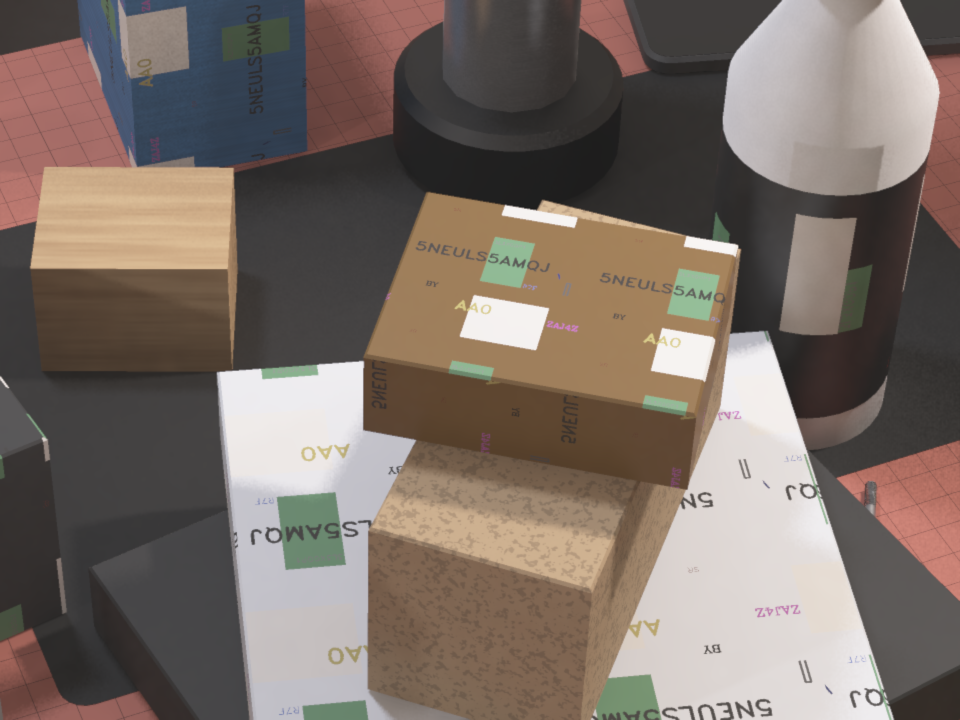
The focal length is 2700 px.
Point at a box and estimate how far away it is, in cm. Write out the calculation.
Pixel: (550, 340)
Endpoints: (383, 307), (716, 368)
Span in the image = √((716 − 383)² + (368 − 307)²) = 339 px
Physical span ≈ 9.0 cm
Distance = focal length × physical span / span in the image = 2700 × 9.0 / 339 = 71.7 cm
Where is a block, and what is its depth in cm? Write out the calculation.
Pixel: (135, 269)
Endpoints: (30, 268), (236, 268)
Span in the image = 236 − 30 = 206 px
Physical span ≈ 6.9 cm
Distance = focal length × physical span / span in the image = 2700 × 6.9 / 206 = 90.4 cm
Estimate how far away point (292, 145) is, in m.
1.00
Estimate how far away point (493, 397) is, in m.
0.71
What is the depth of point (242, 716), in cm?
77.4
